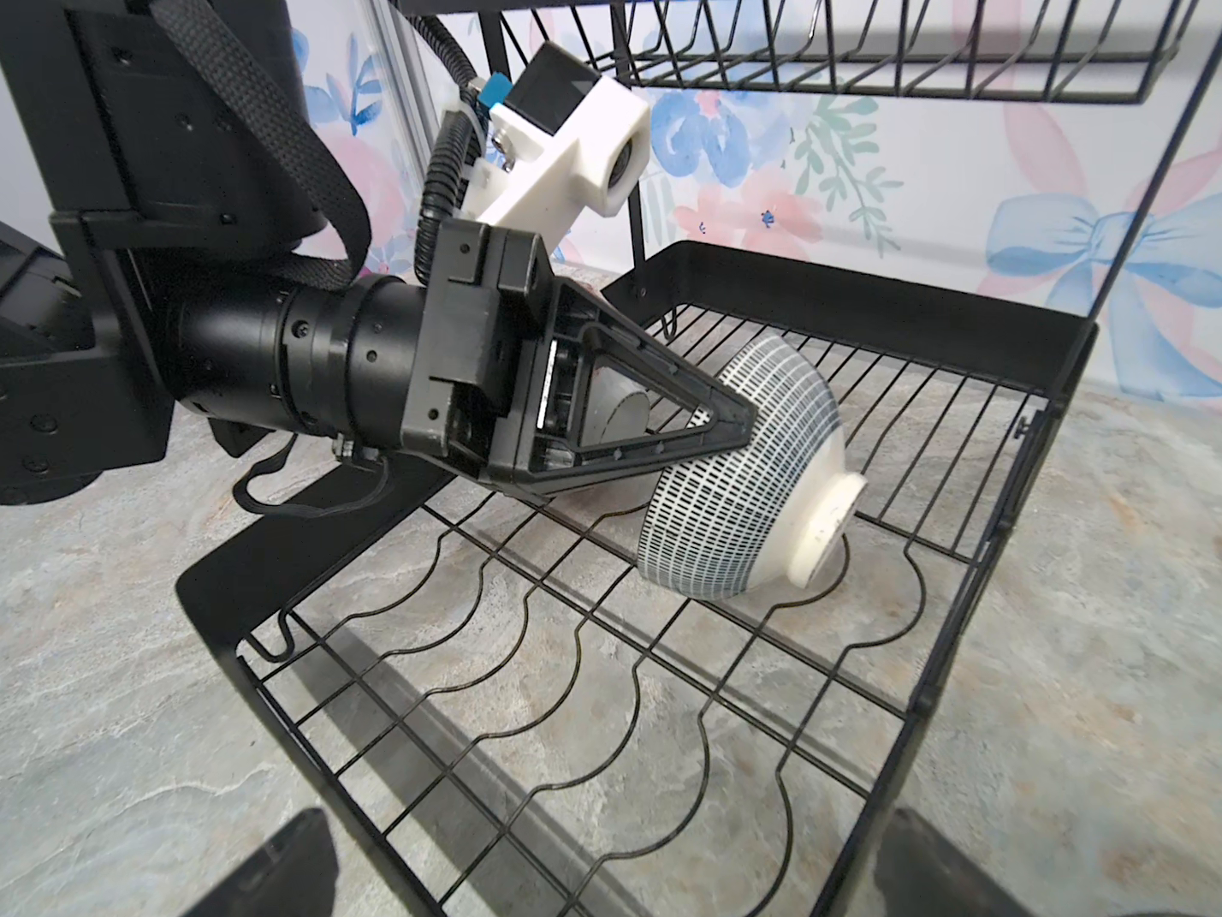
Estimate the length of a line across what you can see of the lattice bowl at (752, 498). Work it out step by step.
True size ≈ 9.4 cm
Edges: (696, 599), (823, 378)
Size in pixels = √((823 − 696)² + (599 − 378)²) = 255 px
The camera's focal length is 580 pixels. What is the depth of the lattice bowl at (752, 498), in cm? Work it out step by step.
Depth = focal length × true size / size in pixels = 580 × 9.4 / 255 = 21.4 cm
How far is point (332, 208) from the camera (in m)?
0.18
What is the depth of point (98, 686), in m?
0.33
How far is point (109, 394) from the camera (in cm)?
17.4
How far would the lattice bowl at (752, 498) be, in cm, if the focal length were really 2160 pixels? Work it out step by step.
Depth = focal length × true size / size in pixels = 2160 × 9.4 / 255 = 79.6 cm
